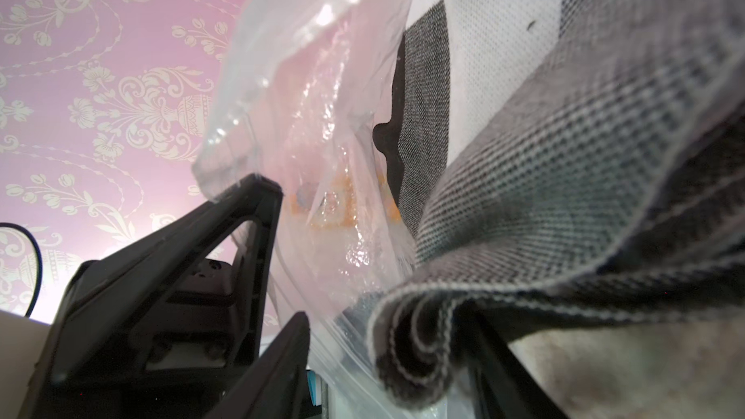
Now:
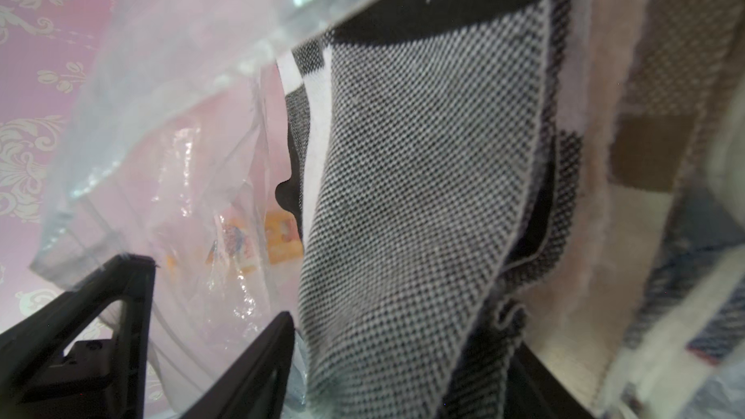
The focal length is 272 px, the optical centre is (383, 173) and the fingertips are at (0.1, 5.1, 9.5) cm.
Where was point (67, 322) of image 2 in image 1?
[207, 232]
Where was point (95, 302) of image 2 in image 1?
[231, 217]
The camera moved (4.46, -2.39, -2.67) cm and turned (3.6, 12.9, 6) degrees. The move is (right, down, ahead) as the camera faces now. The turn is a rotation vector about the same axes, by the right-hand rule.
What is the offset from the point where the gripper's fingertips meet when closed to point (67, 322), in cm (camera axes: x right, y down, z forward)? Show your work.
In image 1: (207, 232)
Lens distortion: small
With the camera's turn undone = (207, 232) rotated by (-3.6, -12.9, -6) degrees = (109, 290)
Parallax in x = 109 − 67 = 42 px
Pixels from centre = 109 − 383 = -274 px
Depth = (focal length × move right − pixels from centre × move ahead) ÷ parallax = (272 × 4.46 − (-274) × (-2.67)) ÷ 42 = (1213.12 − 731.58) ÷ 42 = 481.54 ÷ 42 = 11.5 cm
Right of the camera ≈ -13.4 cm
Down from the camera ≈ 5.9 cm
From the fingertips = (right, down, depth) − fingertips = (-13.4, 5.9, 11.5) − (0.1, 5.1, 9.5) = (-13.5, 0.8, 2.0) cm
Is that point where the fingertips would close? no
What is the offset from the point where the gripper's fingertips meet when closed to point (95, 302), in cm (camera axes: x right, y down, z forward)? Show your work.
In image 1: (231, 217)
Lens distortion: small
With the camera's turn undone = (231, 217) rotated by (-3.6, -12.9, -6) degrees = (142, 267)
Parallax in x = 142 − 95 = 47 px
Pixels from centre = 142 − 383 = -241 px
Depth = (focal length × move right − pixels from centre × move ahead) ÷ parallax = (272 × 4.46 − (-241) × (-2.67)) ÷ 47 = (1213.12 − 643.47) ÷ 47 = 569.65 ÷ 47 = 12.1 cm
Right of the camera ≈ -12.8 cm
Down from the camera ≈ 5.4 cm
From the fingertips = (right, down, depth) − fingertips = (-12.8, 5.4, 12.1) − (0.1, 5.1, 9.5) = (-12.9, 0.3, 2.6) cm
Is that point where the fingertips would close? no
